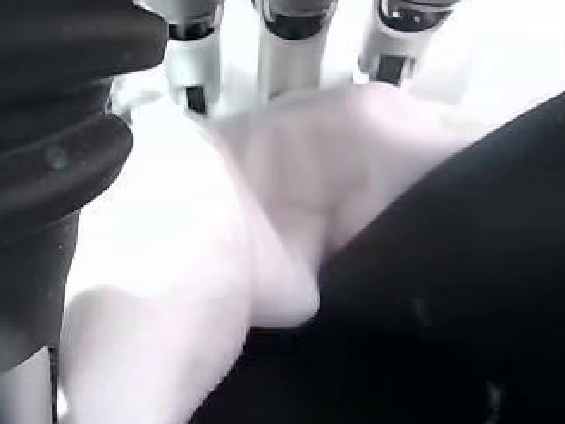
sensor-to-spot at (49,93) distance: 51 millimeters
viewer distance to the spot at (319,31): 142 millimeters
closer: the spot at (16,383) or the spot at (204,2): the spot at (16,383)
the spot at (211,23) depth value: 128 millimeters
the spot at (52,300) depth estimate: 59 millimeters
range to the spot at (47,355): 60 millimeters
